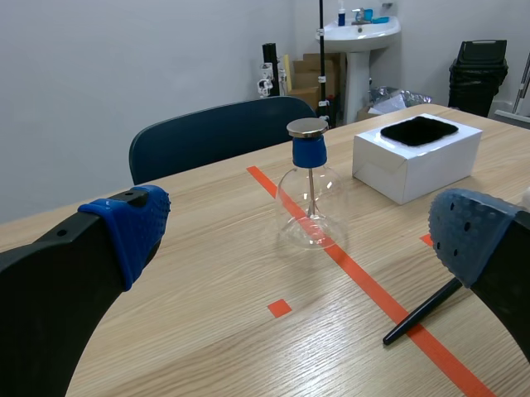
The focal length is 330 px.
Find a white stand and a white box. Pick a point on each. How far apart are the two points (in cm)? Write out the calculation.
White stand: at (358, 80), depth ≈ 234.0 cm
White box: at (402, 171), depth ≈ 45.4 cm
Offset across the image ≈ 96.8 cm
Depth offset = 234.0 - 45.4 = 188.6 cm
Distance = √(offset across the image² + depth offset²) = √(96.8² + 188.6²) = 212.0 cm
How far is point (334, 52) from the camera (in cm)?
232.0
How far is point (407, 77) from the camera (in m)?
2.399
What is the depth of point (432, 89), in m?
2.369
